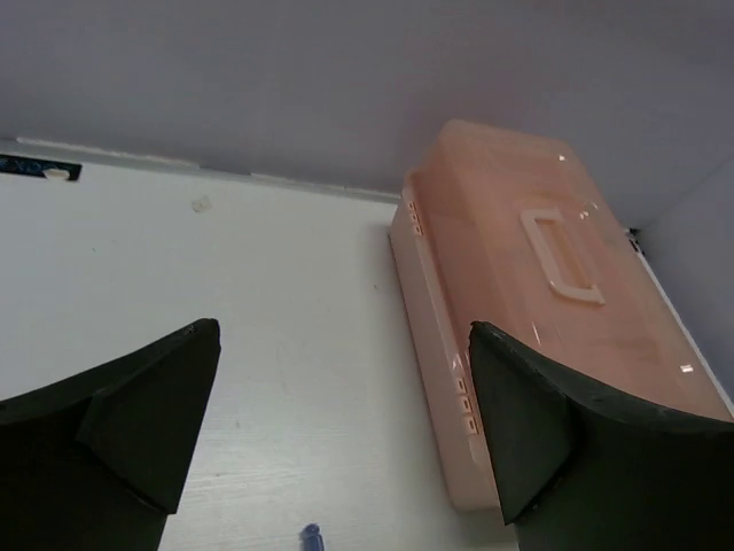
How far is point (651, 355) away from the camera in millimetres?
406

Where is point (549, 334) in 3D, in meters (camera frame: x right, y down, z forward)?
(0.166, 0.047, 0.388)

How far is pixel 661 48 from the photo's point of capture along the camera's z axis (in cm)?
59.2

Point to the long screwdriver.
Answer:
(310, 535)

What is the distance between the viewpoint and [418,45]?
0.547 m

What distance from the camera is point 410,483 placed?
483 mm

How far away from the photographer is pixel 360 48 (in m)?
0.543

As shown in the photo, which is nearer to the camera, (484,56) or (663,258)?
(484,56)

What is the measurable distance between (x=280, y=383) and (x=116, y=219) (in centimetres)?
29.1

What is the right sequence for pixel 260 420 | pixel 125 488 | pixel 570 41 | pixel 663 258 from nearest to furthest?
pixel 125 488 < pixel 260 420 < pixel 570 41 < pixel 663 258

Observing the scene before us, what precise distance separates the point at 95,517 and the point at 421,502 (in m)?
0.453

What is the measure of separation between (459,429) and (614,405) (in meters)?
0.380

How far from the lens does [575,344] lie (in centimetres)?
38.8

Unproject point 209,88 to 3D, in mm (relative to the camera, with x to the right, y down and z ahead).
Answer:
(-187, -240, 563)

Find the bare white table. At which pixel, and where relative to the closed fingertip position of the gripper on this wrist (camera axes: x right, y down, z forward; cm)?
[229,299], offset (-14.9, 0.6, 39.2)

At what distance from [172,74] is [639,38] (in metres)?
0.593

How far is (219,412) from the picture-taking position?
0.464 metres

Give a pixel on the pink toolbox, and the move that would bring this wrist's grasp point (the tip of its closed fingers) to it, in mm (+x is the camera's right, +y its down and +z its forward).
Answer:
(516, 310), offset (147, 11, 251)

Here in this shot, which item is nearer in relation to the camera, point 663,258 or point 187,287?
point 187,287

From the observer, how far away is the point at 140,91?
1.821 feet
